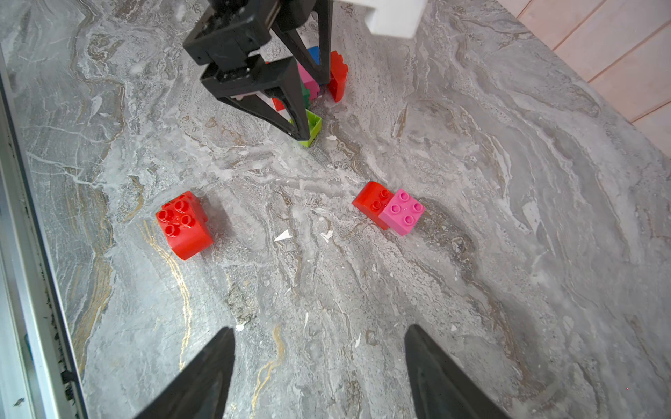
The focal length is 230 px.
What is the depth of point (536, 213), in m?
0.28
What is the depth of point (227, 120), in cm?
30.6
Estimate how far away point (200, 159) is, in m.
0.29
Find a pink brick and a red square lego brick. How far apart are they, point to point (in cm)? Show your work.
Pink brick: pixel (402, 213), depth: about 23.7 cm
Red square lego brick: pixel (182, 219), depth: about 22.5 cm
Gap across the image: about 21.4 cm
Depth gap = 23.7 - 22.5 = 1.2 cm
Straight-line distance = sqrt(gap across the image^2 + depth gap^2) = sqrt(21.4^2 + 1.2^2) = 21.4 cm
